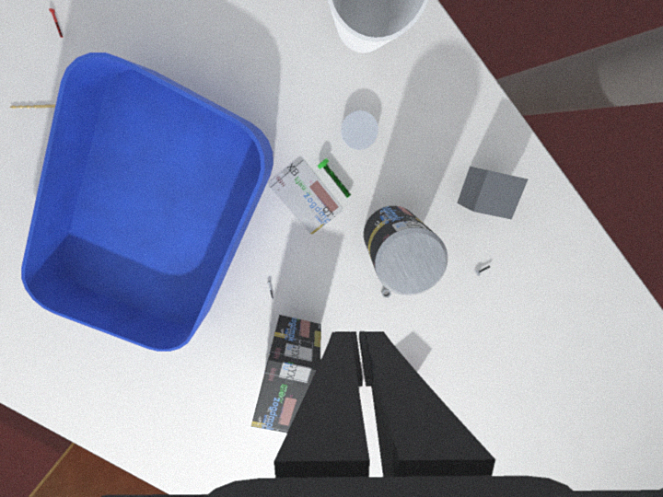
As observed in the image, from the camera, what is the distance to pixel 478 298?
0.454 meters

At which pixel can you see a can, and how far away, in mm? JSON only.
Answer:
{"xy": [404, 251], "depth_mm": 308}

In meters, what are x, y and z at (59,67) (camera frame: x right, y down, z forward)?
(-0.298, -0.198, 0.343)

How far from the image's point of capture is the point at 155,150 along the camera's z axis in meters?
0.372

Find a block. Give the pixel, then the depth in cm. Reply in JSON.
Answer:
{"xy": [492, 192], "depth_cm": 35.3}

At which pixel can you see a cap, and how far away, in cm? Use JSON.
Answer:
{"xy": [359, 130], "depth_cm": 35.8}

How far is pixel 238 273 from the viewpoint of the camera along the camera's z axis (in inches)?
17.01

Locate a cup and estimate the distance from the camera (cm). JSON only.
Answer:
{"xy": [374, 20], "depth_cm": 33.2}

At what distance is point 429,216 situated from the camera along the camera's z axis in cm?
41.0

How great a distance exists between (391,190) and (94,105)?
351mm

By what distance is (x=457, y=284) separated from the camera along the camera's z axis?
1.462 ft

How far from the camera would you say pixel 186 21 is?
1.088 ft

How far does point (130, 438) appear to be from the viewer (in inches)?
20.92

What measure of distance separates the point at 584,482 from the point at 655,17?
1.277 m

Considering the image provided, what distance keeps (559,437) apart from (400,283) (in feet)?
1.654

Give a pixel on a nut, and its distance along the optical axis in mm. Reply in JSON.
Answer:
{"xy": [388, 294], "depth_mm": 444}

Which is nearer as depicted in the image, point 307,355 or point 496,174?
point 496,174

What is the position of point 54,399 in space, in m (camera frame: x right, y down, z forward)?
(-0.441, 0.242, 0.500)

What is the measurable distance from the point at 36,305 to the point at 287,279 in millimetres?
357

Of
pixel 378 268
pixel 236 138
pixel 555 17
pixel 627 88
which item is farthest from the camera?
pixel 555 17

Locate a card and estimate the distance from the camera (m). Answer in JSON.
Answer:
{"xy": [305, 196], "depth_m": 0.397}

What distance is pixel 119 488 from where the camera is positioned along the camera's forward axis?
1120mm
